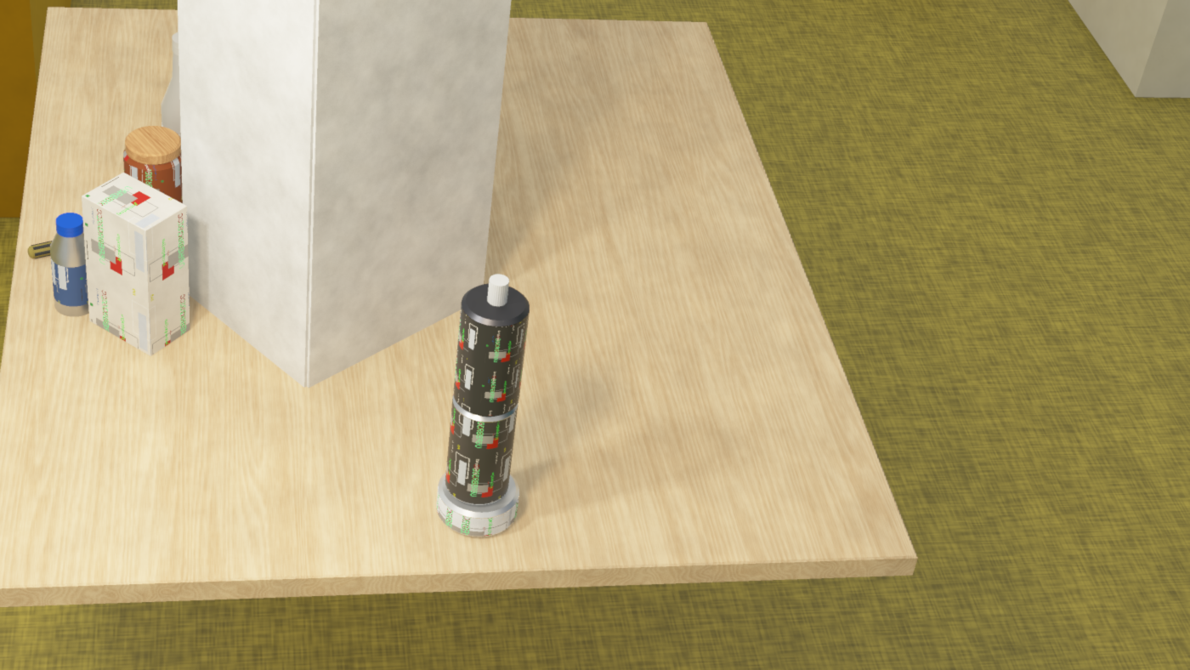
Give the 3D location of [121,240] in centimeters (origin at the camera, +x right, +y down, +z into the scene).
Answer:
(-51.2, -10.3, 205.6)

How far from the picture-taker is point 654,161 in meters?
2.561

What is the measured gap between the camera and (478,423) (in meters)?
1.881

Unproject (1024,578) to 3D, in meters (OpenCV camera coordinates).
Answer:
(0.671, 0.380, 2.966)

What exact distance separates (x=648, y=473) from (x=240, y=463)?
43.9cm

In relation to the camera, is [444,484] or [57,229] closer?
[444,484]

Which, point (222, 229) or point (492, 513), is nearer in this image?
point (492, 513)

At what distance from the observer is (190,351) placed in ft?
7.042

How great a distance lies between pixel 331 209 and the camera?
6.535 feet

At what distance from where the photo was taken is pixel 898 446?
3.179 m

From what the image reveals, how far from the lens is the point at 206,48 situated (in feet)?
6.523

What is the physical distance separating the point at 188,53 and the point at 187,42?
0.012m

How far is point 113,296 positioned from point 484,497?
19.76 inches

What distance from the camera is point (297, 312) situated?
206.8 centimetres

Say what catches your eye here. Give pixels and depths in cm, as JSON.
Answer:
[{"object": "can", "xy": [490, 352], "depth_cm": 182.2}]

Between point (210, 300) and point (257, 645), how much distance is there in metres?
0.685

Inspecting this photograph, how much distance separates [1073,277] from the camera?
142.71 inches

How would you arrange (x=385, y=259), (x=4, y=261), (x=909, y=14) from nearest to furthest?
(x=385, y=259) → (x=4, y=261) → (x=909, y=14)
